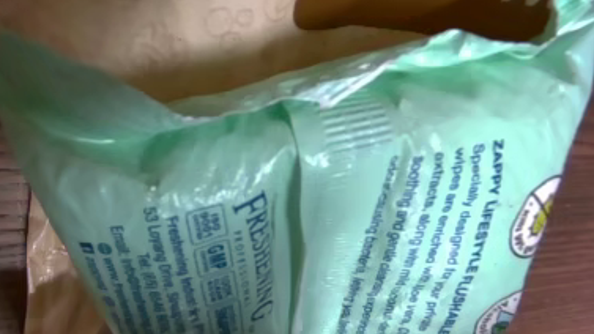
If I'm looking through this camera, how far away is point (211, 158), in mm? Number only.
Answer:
65
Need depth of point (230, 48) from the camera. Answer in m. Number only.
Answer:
0.080
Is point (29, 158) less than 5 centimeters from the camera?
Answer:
No
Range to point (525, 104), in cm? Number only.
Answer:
8.1
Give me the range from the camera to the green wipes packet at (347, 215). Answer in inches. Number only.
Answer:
3.0
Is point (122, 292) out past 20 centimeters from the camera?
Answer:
No
